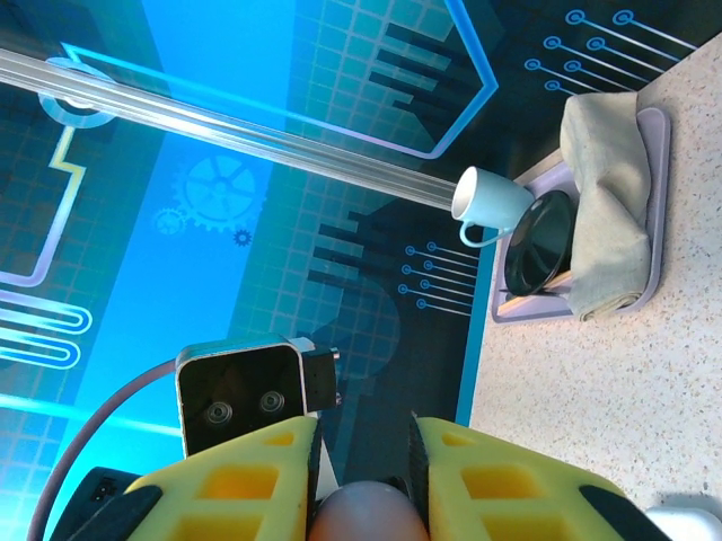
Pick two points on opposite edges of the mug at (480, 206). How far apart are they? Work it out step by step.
Real size ≈ 10.8 cm
Edges: (456, 190), (514, 229)
Apparent size = sqrt((514 - 456)^2 + (229 - 190)^2) = 70 px
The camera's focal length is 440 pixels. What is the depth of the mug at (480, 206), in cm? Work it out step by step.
Depth = focal length * real size / apparent size = 440 * 10.8 / 70 = 67.9 cm
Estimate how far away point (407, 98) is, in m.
0.619
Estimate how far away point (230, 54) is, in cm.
61.0
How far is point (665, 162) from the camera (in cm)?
43.0
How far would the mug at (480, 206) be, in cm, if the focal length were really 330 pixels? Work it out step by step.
Depth = focal length * real size / apparent size = 330 * 10.8 / 70 = 50.9 cm
